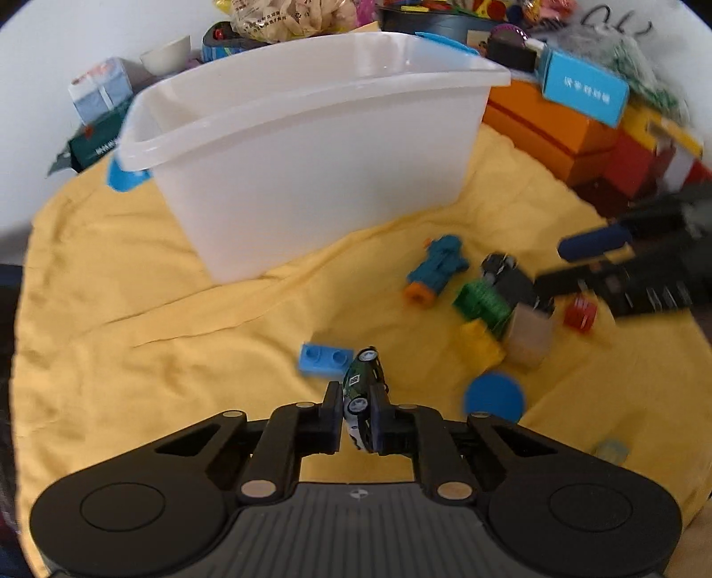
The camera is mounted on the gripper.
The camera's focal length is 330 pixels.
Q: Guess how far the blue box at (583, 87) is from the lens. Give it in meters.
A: 0.230 meters
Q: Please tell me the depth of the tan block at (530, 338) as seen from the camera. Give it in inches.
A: 7.4 inches
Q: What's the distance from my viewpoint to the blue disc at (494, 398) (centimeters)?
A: 18.6 centimeters
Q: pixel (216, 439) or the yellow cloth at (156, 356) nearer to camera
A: pixel (216, 439)
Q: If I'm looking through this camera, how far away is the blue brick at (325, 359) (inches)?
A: 7.6 inches
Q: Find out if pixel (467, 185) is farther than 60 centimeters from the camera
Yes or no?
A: no
